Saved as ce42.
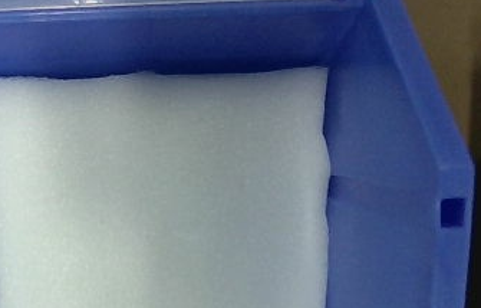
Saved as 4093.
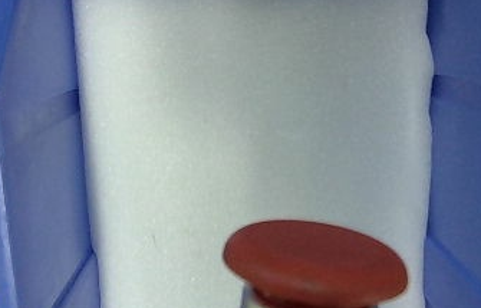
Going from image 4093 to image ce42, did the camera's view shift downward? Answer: no
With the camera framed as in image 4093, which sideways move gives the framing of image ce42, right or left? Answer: right
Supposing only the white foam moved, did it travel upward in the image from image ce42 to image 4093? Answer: yes
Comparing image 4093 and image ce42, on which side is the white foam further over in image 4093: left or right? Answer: right
